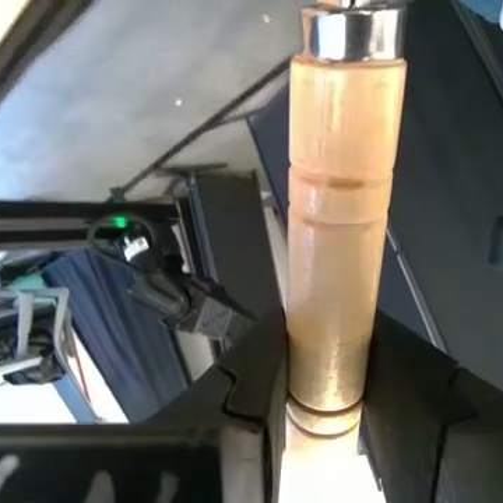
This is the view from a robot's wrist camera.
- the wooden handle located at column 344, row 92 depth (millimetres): 66
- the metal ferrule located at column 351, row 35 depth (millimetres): 63
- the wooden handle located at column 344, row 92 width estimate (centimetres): 1.6
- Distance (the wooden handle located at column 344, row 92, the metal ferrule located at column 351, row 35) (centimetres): 0.8
